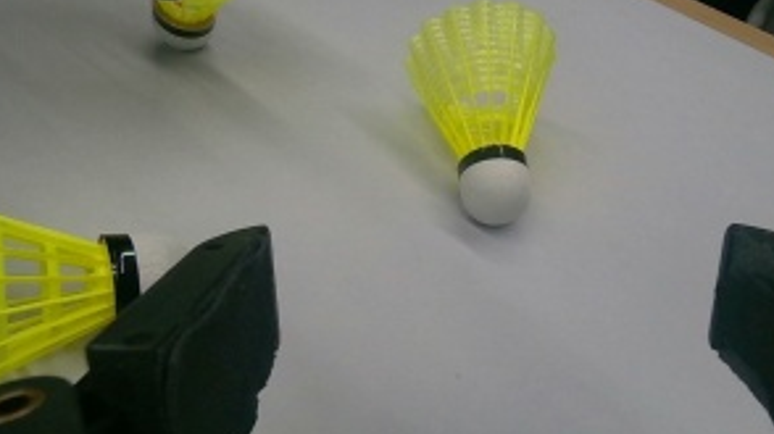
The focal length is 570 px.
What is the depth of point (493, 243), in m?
0.213
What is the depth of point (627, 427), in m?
0.170
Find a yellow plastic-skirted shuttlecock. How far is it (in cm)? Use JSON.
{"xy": [3, 288], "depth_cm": 12.9}
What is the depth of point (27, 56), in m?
0.240
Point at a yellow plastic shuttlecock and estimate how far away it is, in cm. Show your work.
Location: (485, 46)
Edge pixels: (458, 182), (491, 0)
Span in the image = √((491 − 458)² + (182 − 0)²) = 185 px
Physical span ≈ 7.1 cm
Depth = focal length × physical span ÷ span in the image = 570 × 7.1 ÷ 185 = 21.9 cm
